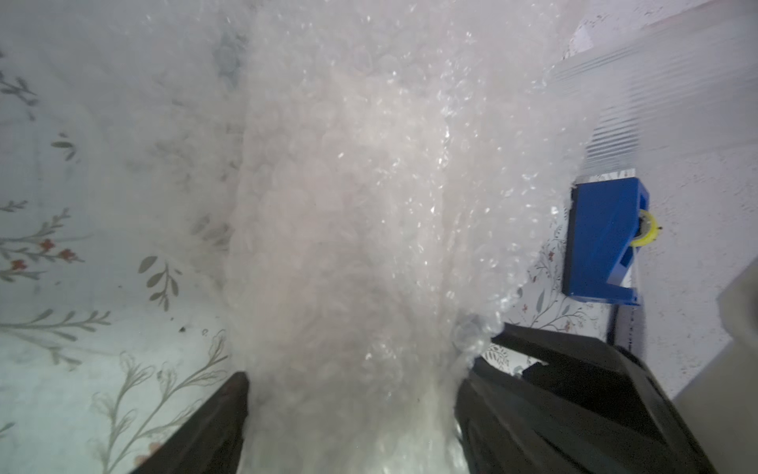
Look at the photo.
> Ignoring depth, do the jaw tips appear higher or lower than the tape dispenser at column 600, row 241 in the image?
Lower.
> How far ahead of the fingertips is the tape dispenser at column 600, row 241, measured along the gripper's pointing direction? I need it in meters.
Around 0.236 m.
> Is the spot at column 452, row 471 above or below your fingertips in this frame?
Below.
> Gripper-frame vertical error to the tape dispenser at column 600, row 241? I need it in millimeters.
Down by 72 mm.
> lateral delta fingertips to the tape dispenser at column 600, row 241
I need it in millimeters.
Right by 306 mm.
